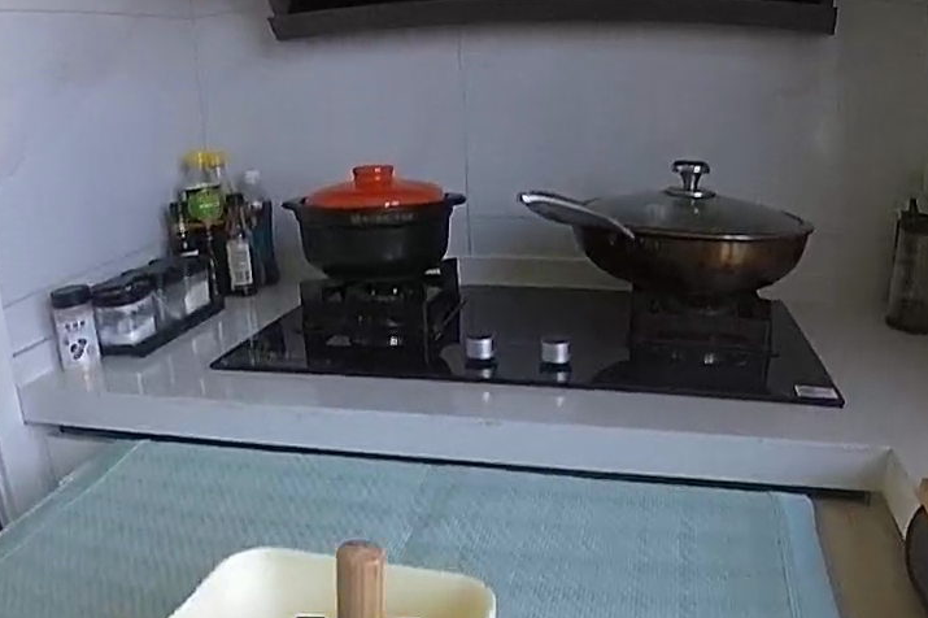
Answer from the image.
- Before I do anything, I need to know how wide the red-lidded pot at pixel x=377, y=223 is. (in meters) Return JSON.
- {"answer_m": 0.200}
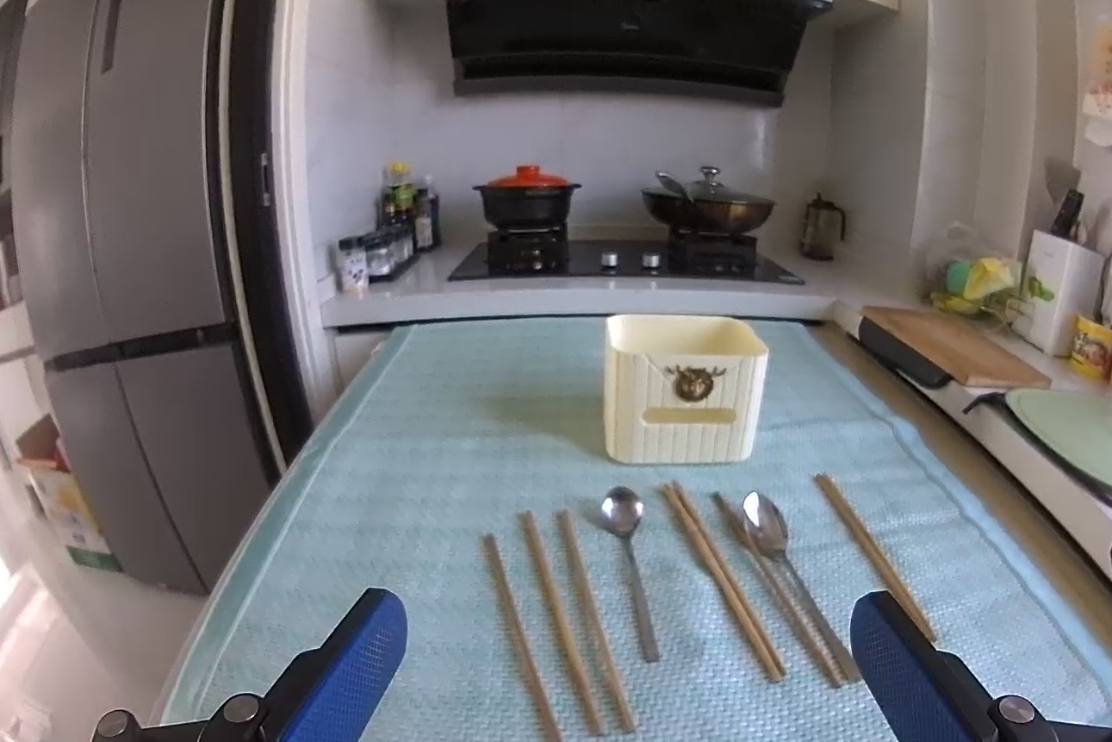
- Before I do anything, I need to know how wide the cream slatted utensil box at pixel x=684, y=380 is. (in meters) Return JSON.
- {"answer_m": 0.159}
